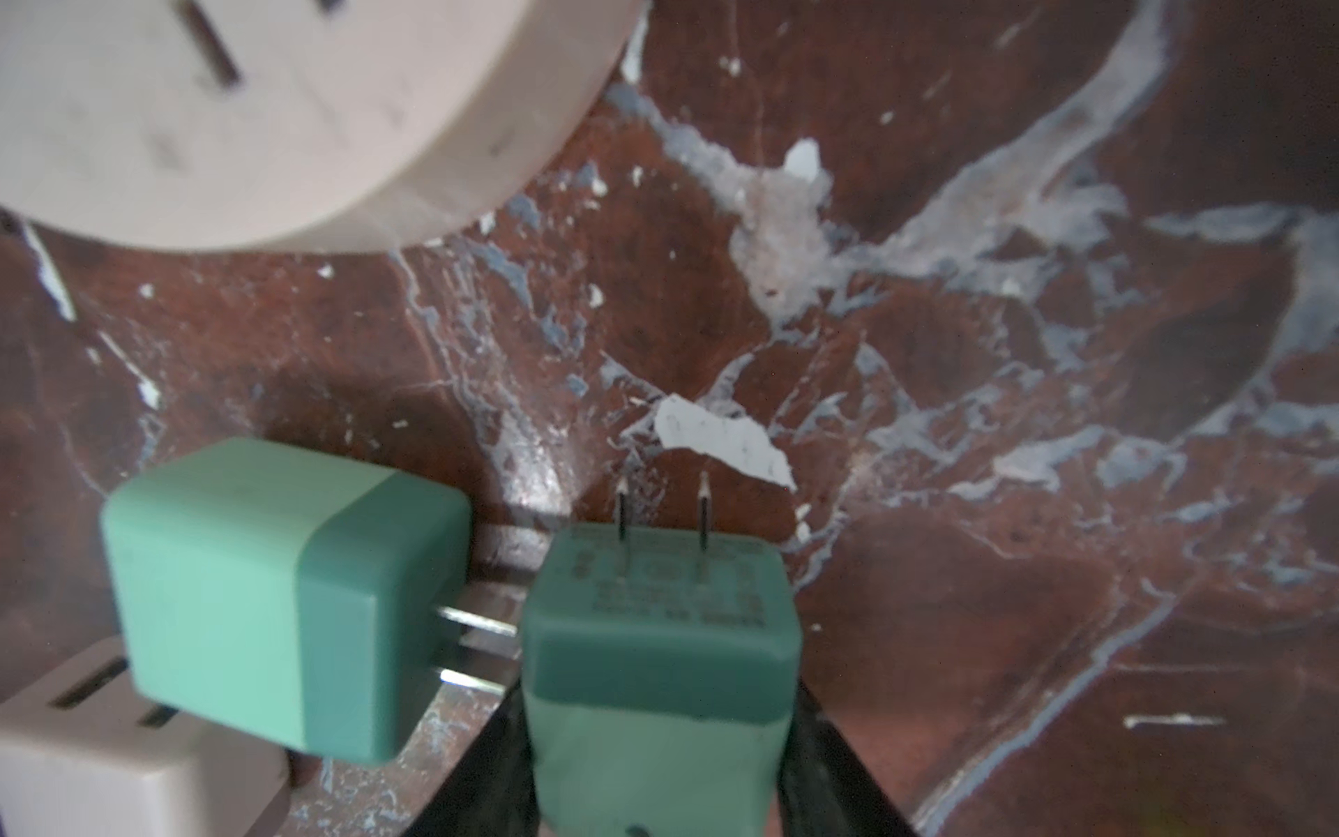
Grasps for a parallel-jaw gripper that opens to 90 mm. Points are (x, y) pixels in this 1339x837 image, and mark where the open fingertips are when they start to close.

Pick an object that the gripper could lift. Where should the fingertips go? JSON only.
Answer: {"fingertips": [[147, 439], [594, 641]]}

